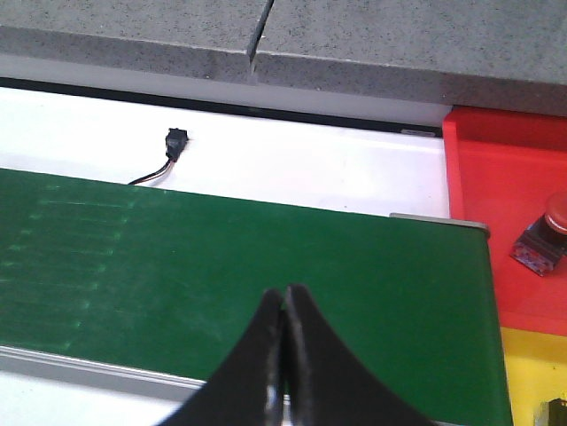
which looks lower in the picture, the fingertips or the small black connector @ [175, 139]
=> The fingertips.
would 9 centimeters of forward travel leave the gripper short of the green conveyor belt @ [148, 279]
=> Yes.
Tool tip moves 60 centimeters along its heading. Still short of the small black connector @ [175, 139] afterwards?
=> No.
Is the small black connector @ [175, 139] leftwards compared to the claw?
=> Yes.
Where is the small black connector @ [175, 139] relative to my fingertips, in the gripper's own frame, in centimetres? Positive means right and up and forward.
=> -12.3, -3.5, 38.4
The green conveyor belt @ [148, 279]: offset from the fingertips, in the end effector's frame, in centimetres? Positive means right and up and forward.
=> -10.2, -9.5, 18.5
